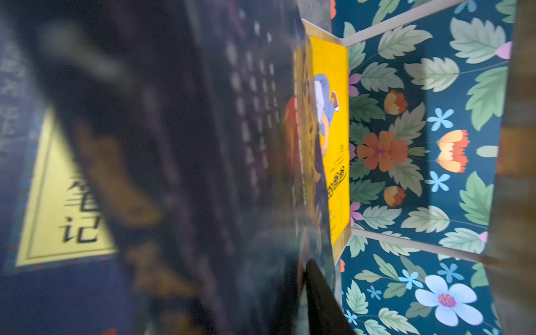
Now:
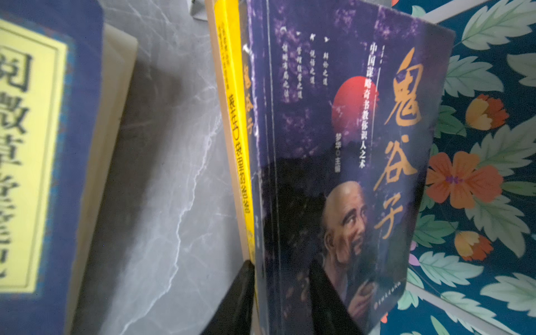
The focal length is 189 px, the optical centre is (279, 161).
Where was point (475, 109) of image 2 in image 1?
[389, 100]
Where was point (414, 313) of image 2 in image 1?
[362, 256]
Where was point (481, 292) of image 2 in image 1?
[401, 226]
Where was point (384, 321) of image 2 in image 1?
[343, 270]
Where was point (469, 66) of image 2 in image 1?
[384, 70]
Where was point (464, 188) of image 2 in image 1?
[387, 156]
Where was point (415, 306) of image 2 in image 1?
[363, 250]
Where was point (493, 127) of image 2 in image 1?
[400, 112]
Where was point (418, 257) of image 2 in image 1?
[362, 213]
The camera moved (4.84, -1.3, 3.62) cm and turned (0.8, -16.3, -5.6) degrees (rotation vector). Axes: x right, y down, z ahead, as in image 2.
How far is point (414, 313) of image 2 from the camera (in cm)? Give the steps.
In image 1: (362, 256)
Lens distortion: small, but non-square pixels can throw off triangulation
Depth ≈ 30.9 cm
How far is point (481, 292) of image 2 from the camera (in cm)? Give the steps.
In image 1: (401, 226)
Lens distortion: small, but non-square pixels can throw off triangulation
Depth ≈ 24.3 cm
